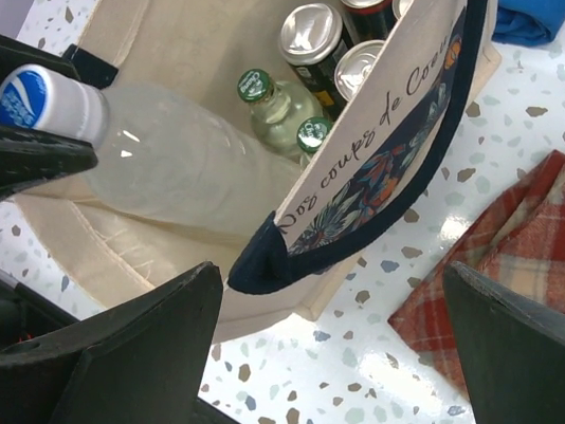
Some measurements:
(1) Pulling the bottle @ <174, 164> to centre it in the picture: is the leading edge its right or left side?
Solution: right
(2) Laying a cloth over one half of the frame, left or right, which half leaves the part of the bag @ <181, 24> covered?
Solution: left
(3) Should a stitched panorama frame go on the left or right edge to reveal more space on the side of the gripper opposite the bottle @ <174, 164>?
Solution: right
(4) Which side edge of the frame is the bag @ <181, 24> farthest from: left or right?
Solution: right
